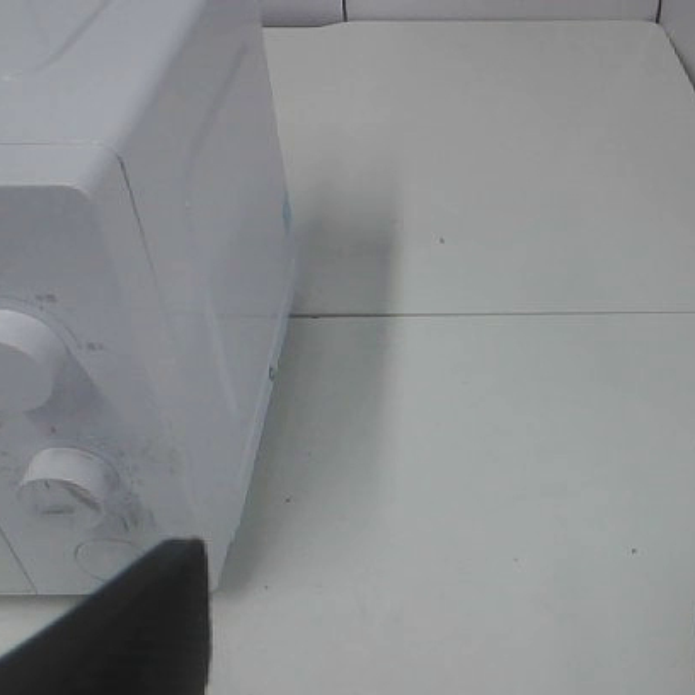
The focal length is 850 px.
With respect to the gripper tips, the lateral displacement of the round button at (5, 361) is 6.3in to the left.
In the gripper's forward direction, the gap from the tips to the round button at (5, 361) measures 7.6in.
